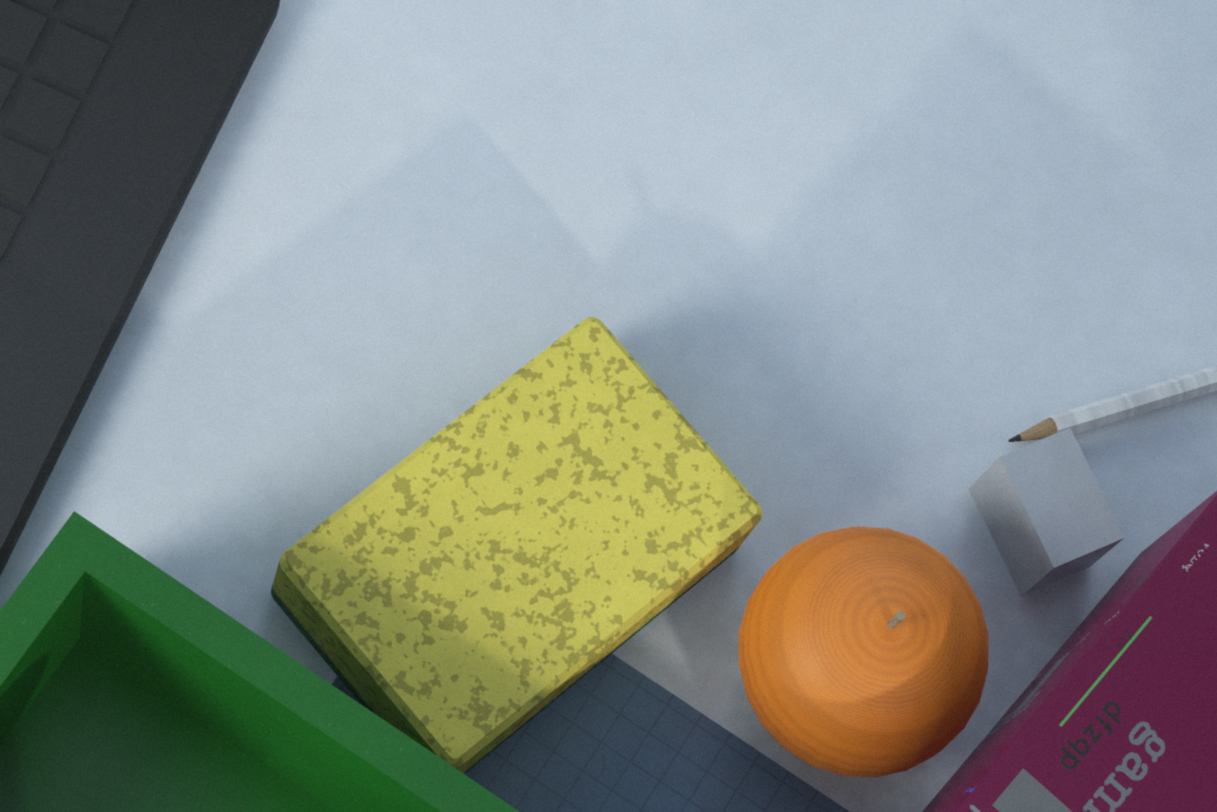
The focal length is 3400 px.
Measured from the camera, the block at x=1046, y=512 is 94.3 cm away.
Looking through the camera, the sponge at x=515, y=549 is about 91.1 cm away.
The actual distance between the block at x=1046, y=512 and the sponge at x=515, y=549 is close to 15.0 cm.
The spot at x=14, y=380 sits 92.6 cm from the camera.
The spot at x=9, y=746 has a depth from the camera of 90.5 cm.
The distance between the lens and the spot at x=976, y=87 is 101.5 cm.
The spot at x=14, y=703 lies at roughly 87.9 cm from the camera.
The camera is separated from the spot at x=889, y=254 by 99.4 cm.
